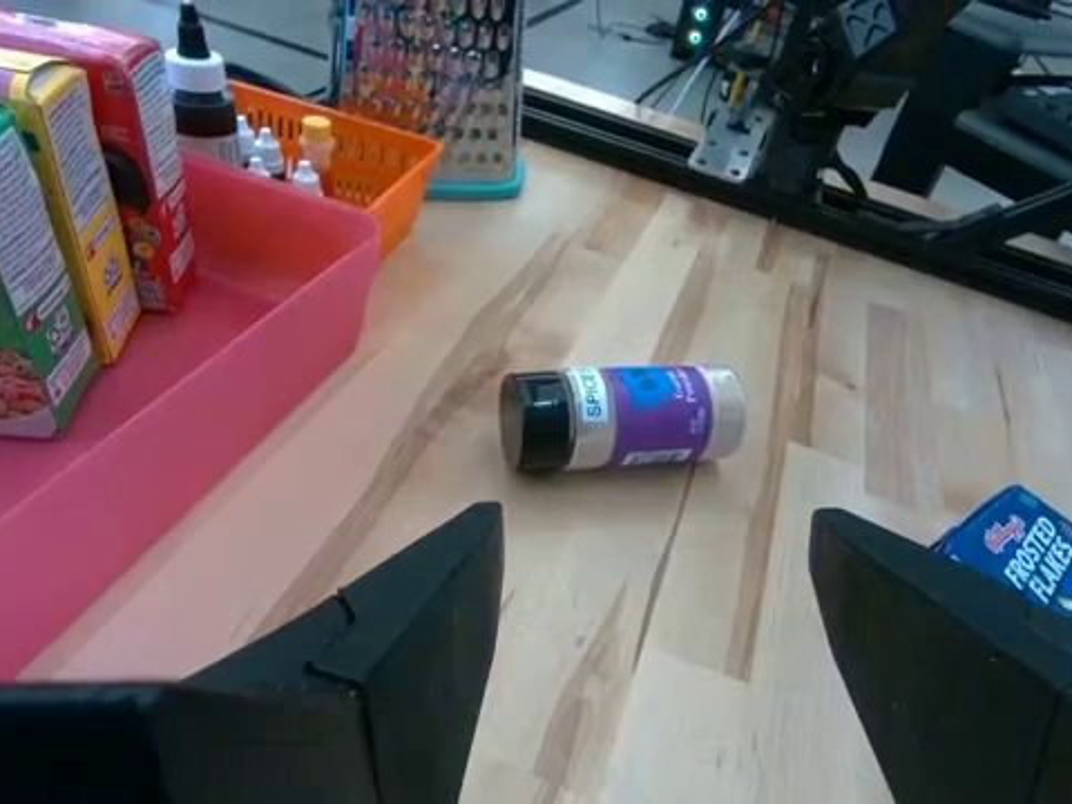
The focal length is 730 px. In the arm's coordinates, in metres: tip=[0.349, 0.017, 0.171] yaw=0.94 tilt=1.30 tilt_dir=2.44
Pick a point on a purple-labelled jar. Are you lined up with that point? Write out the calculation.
Purple-labelled jar: pixel (621, 418)
Where the gripper would land if lowered vertically: below the image
Gap right in the image ≈ 0.029 m
Gap up in the image ≈ 0.180 m
Image right, in the arm's axes = (cos(yaw), sin(yaw)) = (cos(0.94), sin(0.94)) = (0.590, 0.808)
Image up, in the arm's axes = (-sin(yaw), cos(yaw)) = (-0.808, 0.590)
Move = gap right × image right + gap up × image up = 0.029 × (0.590, 0.808) + 0.180 × (-0.808, 0.590) = (-0.128, 0.130) m
New position = tip + move = (0.349, 0.017) + (-0.128, 0.130) = (0.221, 0.147) m
Length of the move = √((-0.128)² + 0.130²) = 0.182 m
Lined up (within 0.02 m)? 0.182 ≥ 0.02, so no
